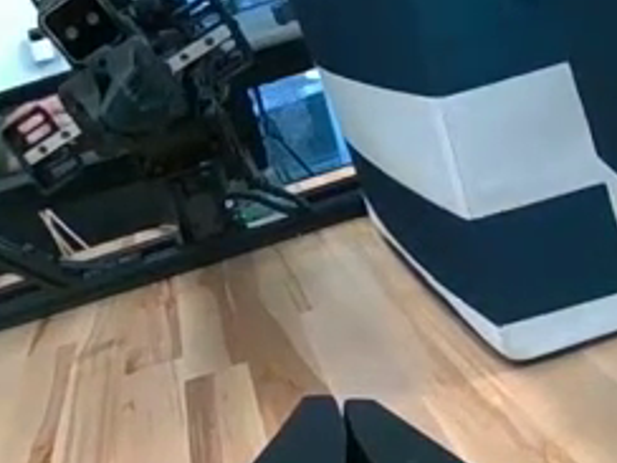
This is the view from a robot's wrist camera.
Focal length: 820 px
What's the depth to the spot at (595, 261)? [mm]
about 432mm

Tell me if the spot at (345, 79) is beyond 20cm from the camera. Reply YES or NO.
YES

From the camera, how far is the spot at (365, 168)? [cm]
about 53.8cm

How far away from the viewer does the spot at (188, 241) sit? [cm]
about 76.5cm

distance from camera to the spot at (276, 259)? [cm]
about 72.7cm

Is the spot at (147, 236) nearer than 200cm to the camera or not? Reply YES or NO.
YES

